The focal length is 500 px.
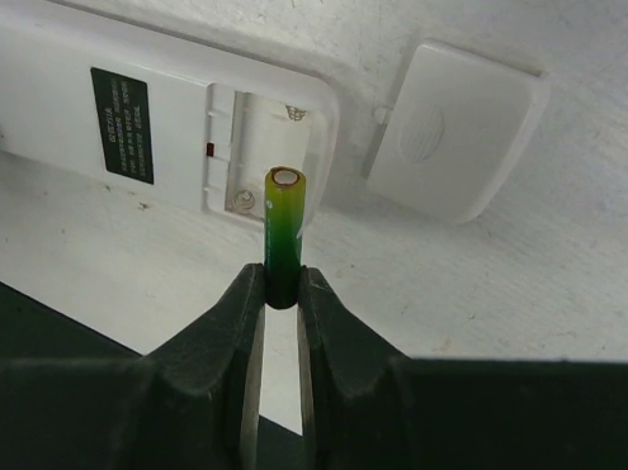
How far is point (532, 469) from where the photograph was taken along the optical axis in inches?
1.21

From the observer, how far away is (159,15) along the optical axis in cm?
13.5

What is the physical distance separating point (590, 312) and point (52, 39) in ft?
0.61

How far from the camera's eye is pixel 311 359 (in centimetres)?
8.0

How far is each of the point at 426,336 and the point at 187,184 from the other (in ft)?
0.37

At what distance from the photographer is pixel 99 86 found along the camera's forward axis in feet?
0.44

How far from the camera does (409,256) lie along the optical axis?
0.17 metres

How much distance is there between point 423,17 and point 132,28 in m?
0.08

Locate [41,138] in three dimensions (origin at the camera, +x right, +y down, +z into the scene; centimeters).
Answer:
(-8.7, -3.1, 15.3)

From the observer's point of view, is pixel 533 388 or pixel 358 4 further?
pixel 358 4

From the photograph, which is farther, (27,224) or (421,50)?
(27,224)

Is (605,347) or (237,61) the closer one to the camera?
(237,61)

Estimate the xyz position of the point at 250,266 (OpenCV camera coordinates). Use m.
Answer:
(-0.018, 0.009, 0.140)

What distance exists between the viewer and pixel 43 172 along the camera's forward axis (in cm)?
19.2

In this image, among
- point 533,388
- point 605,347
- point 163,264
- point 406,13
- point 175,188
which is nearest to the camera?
point 533,388

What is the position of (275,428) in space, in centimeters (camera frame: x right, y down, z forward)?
(-2.2, 11.2, 29.2)

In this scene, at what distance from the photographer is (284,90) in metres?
0.13

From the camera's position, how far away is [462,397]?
33 mm

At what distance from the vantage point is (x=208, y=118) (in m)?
0.13

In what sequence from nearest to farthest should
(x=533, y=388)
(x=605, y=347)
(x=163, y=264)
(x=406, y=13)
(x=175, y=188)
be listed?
(x=533, y=388), (x=406, y=13), (x=175, y=188), (x=605, y=347), (x=163, y=264)

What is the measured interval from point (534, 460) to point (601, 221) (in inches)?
5.35

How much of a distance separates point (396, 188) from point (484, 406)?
122 mm

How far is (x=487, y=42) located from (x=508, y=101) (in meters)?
0.01
